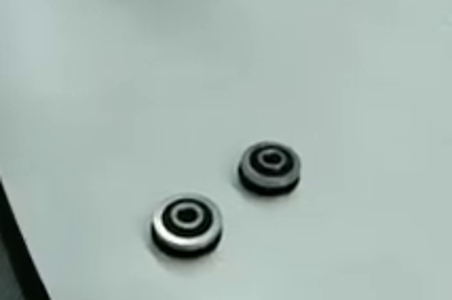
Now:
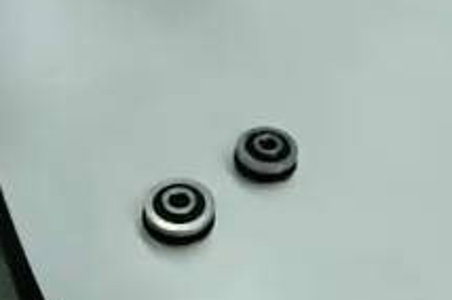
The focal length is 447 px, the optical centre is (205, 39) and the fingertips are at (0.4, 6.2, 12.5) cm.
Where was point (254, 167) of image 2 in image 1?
[258, 182]
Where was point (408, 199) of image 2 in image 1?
[407, 209]
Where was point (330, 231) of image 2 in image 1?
[332, 242]
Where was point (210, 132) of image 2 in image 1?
[212, 147]
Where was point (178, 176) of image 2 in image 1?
[186, 191]
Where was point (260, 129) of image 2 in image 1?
[264, 145]
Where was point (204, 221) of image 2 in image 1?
[212, 235]
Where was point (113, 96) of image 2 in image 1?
[116, 110]
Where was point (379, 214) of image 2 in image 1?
[379, 224]
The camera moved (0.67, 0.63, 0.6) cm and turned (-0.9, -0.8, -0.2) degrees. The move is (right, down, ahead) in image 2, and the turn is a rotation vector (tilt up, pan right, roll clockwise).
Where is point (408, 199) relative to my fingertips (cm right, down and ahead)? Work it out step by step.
Same point in image 1: (407, 209)
Lens distortion: too large to triangulate
Depth by eye ≈ 27.5 cm
Right of the camera ≈ 14.2 cm
Down from the camera ≈ 11.1 cm
From the fingertips = (right, down, depth) - fingertips = (14.2, 11.1, 27.5) - (0.4, 6.2, 12.5) = (13.8, 4.9, 15.0) cm
Is that point where the fingertips would close? no
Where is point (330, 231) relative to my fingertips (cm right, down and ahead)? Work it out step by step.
Same point in image 1: (332, 242)
Lens distortion: too large to triangulate
Depth by eye ≈ 25.5 cm
Right of the camera ≈ 7.8 cm
Down from the camera ≈ 12.0 cm
From the fingertips = (right, down, depth) - fingertips = (7.8, 12.0, 25.5) - (0.4, 6.2, 12.5) = (7.4, 5.8, 13.0) cm
Is that point where the fingertips would close? no
